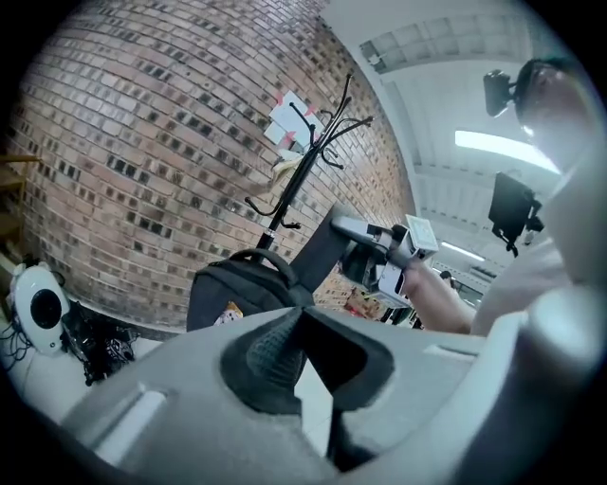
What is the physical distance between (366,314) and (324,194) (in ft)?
4.901

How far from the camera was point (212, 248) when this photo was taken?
25.53 inches

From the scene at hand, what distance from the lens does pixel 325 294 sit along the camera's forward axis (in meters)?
1.402

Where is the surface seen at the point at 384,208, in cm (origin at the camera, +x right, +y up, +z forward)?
(96.0, 39.1, 156.0)

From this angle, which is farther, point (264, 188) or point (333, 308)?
point (333, 308)

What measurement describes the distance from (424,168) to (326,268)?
2927 mm

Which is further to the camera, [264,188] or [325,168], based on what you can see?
[325,168]

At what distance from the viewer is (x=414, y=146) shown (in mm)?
1667

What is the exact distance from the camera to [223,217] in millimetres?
632

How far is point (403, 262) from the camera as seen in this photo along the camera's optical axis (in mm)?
189

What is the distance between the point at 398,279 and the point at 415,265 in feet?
0.136

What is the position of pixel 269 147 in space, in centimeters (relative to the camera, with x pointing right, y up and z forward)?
(-17.3, 47.5, 63.4)

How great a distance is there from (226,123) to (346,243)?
0.718 meters

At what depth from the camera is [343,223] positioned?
0.234 m

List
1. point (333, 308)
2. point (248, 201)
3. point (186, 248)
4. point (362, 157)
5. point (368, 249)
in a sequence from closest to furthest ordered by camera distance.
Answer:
point (368, 249), point (248, 201), point (186, 248), point (362, 157), point (333, 308)

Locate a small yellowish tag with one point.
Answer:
[228, 313]

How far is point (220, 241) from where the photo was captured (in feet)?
2.167

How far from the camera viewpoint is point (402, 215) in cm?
202.6
